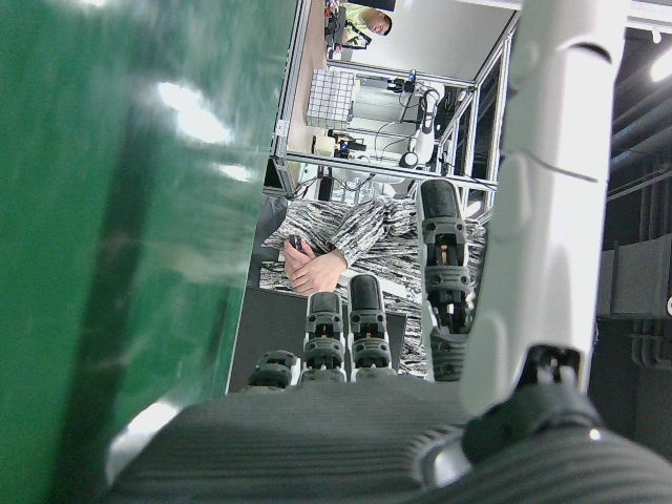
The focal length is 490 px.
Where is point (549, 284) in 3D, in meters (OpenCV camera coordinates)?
(0.046, 0.006, 0.105)

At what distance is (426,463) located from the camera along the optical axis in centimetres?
10.4

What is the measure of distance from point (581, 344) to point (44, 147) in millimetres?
145

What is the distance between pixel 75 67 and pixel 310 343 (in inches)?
5.74

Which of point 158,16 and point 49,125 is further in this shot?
point 158,16

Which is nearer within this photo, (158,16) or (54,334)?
(54,334)

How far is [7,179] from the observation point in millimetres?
123

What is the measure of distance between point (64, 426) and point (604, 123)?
203 mm

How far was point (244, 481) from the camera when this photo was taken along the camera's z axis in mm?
106

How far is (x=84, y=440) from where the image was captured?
0.179 m

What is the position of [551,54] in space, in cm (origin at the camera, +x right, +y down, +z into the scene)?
(6.8, -6.4, 15.3)

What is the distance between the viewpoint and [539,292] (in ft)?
0.342

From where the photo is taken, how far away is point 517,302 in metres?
0.105

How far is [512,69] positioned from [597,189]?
4.4 cm

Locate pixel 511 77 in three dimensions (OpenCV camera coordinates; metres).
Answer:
(0.052, -0.053, 0.144)

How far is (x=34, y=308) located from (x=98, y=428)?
7.1cm

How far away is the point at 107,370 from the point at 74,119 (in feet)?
0.311

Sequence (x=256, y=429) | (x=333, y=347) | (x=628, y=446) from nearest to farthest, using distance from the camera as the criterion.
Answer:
(x=628, y=446) → (x=256, y=429) → (x=333, y=347)

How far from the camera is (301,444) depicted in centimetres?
11.2

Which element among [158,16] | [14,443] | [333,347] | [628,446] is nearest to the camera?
[628,446]

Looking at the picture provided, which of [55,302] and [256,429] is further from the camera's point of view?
[55,302]

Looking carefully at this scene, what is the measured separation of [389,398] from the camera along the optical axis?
12.9cm

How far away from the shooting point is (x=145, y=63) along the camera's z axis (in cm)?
17.9
